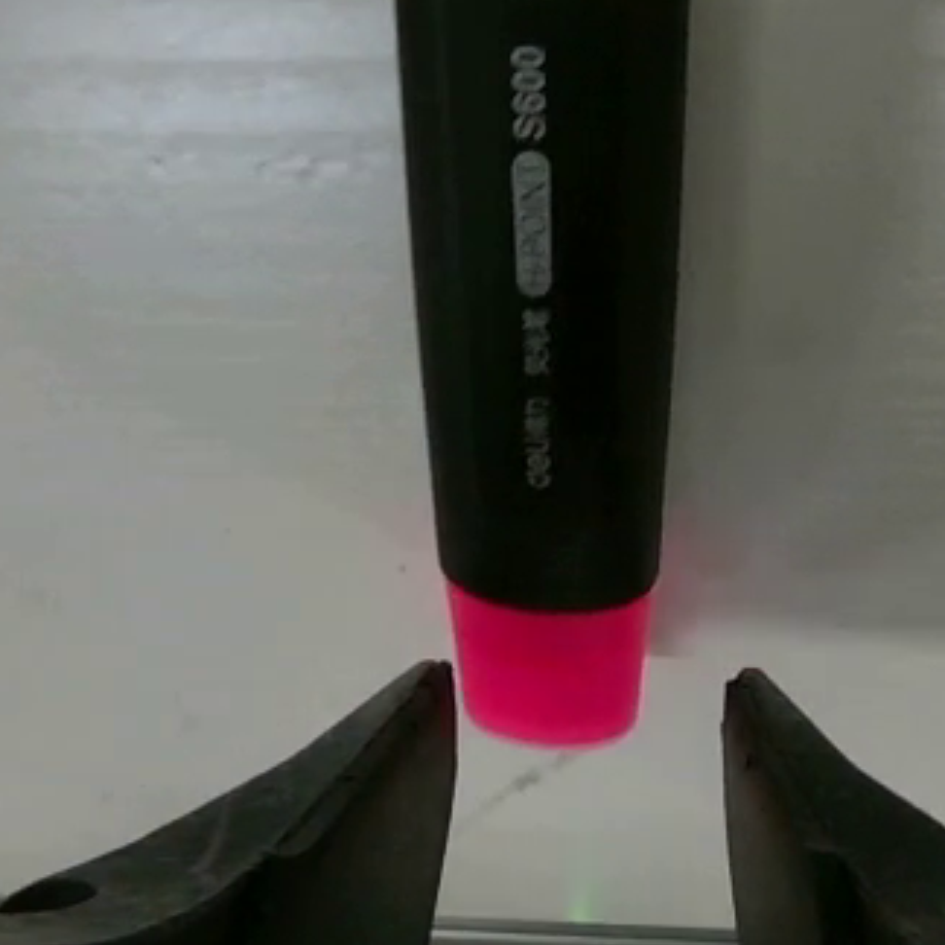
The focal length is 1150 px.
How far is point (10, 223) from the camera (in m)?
0.120
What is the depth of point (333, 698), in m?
0.189
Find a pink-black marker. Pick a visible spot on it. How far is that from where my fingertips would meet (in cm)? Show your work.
Where the fingertips would meet: at (584, 690), depth ≈ 14.9 cm
Pink-black marker: at (541, 39), depth ≈ 8.9 cm
Ahead = object depth − fingertip depth = 8.9 − 14.9 = -6.0 cm
Right of the fingertips ≈ -0.1 cm
Down from the fingertips ≈ -5.8 cm
Straight-line distance = √(ahead² + right² + down²) = √((-6.0)² + (-0.1)² + (-5.8)²) = 8.3 cm
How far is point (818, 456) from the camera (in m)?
0.136
